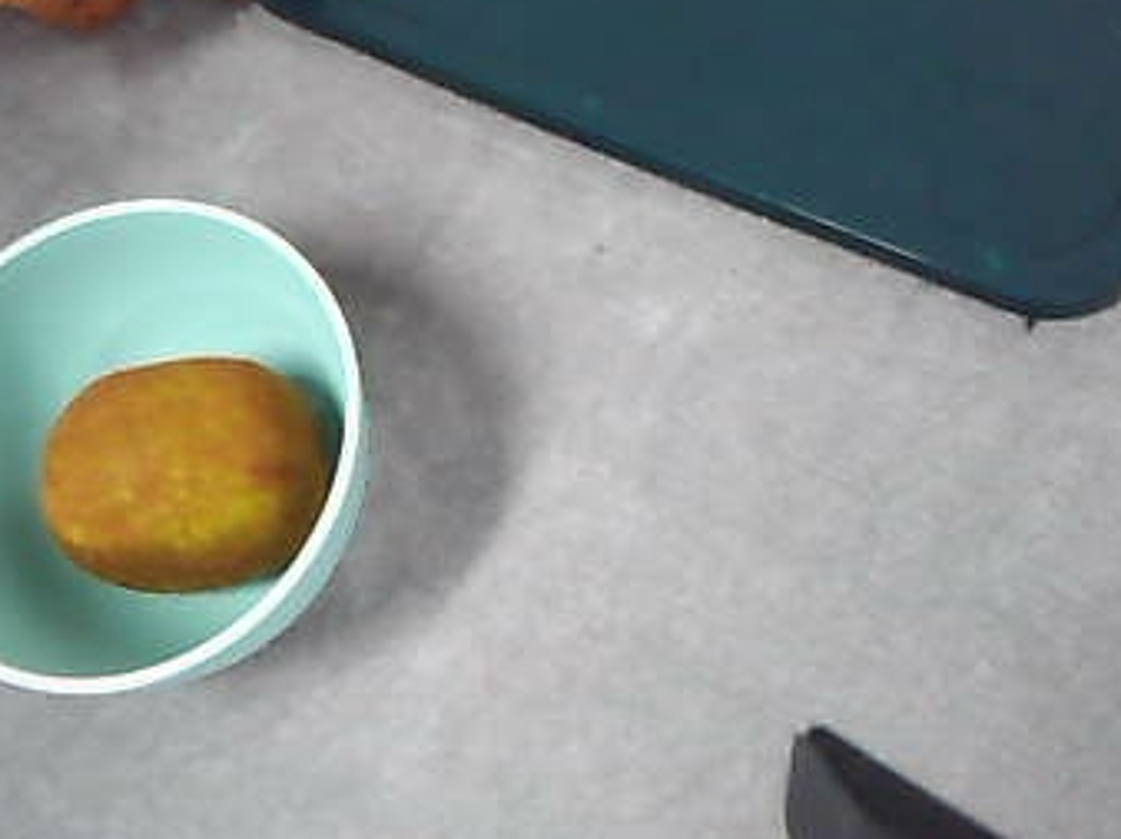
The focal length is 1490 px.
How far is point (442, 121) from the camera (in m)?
0.41
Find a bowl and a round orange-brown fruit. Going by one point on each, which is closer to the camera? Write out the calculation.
Bowl: pixel (114, 286), depth ≈ 38.2 cm
Round orange-brown fruit: pixel (187, 469), depth ≈ 34.0 cm
Compare the depths: 34.0 < 38.2
Answer: round orange-brown fruit
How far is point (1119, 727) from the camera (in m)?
0.31
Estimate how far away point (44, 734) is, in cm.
37.8
